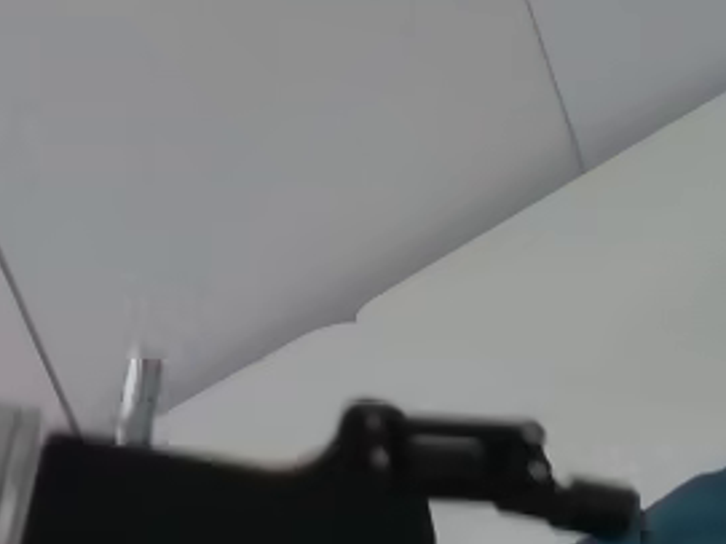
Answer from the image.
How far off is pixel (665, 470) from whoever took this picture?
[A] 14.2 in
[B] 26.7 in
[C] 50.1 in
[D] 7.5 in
[B]

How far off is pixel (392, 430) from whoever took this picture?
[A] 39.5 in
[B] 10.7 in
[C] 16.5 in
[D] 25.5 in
[C]

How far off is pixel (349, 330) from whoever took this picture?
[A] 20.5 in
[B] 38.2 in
[B]

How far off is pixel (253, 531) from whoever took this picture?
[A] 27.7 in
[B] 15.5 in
[B]

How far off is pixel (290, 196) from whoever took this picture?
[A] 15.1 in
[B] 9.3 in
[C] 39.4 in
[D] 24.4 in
[C]

